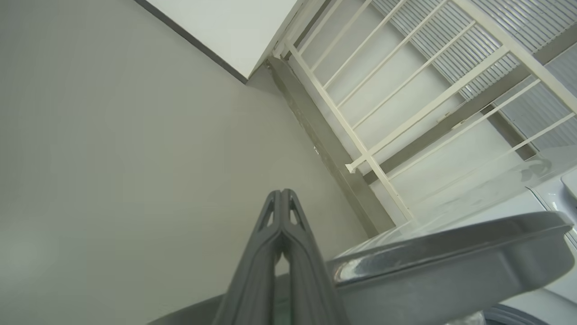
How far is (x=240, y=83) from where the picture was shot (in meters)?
1.194
